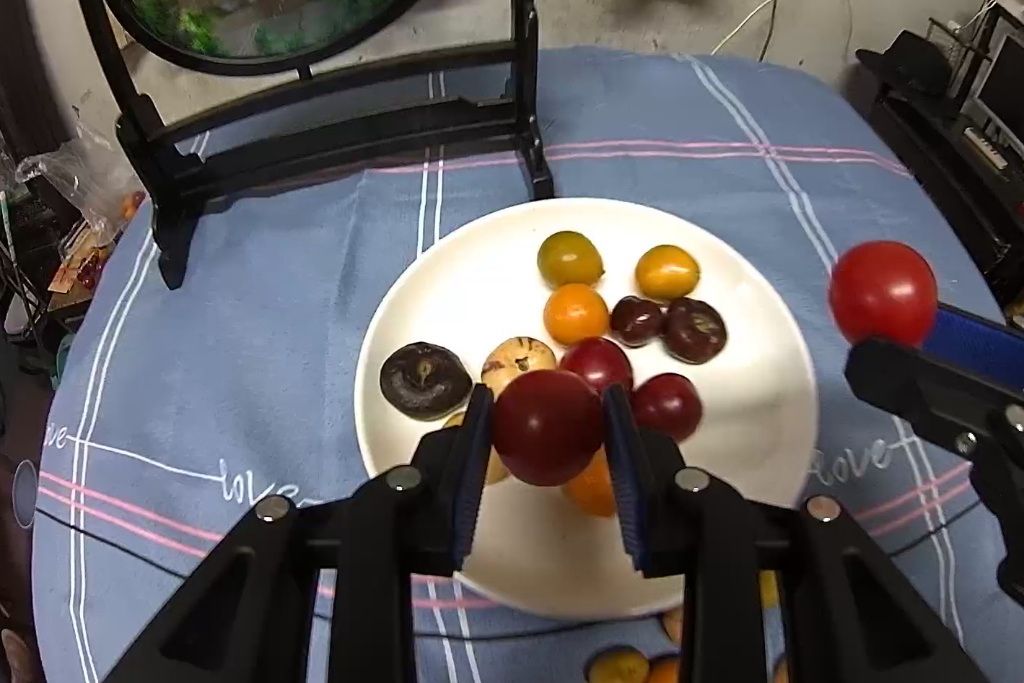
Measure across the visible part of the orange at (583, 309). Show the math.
Real span ≈ 3.6 cm
Edge pixels: (543, 322), (605, 303)
Apparent span = √((605 − 543)² + (322 − 303)²) = 65 px
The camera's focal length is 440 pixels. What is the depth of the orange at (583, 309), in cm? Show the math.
Depth = focal length × real span / apparent span = 440 × 3.6 / 65 = 24.4 cm
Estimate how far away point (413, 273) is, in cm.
26.3
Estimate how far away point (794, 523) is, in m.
0.064
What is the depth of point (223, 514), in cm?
18.5
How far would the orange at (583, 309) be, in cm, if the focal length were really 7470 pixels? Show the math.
Depth = focal length × real span / apparent span = 7470 × 3.6 / 65 = 413.7 cm
